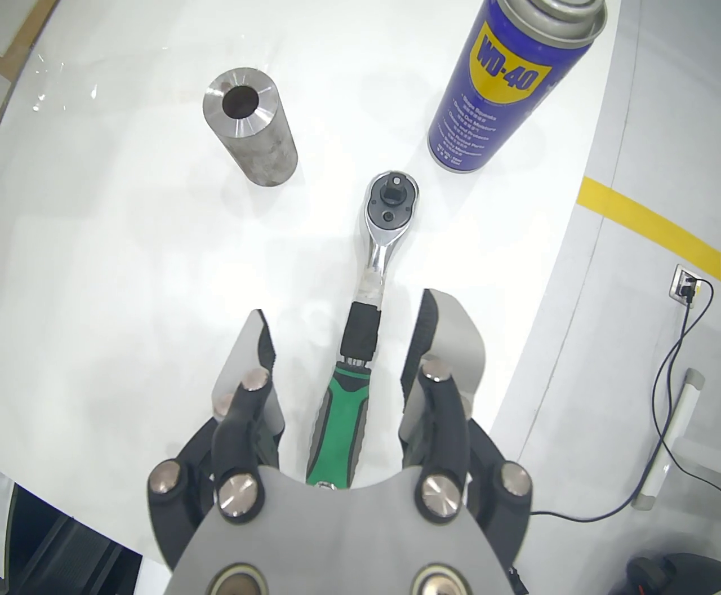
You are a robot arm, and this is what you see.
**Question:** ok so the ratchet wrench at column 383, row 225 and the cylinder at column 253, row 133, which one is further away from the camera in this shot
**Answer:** Probably the ratchet wrench.

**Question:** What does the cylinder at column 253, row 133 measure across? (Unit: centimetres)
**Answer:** About 3.6 centimetres, judging by the image.

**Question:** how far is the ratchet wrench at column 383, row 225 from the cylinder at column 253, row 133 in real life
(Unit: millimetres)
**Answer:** roughly 82 millimetres

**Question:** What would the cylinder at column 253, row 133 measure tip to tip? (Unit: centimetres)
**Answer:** Around 6.2 centimetres, longest side.

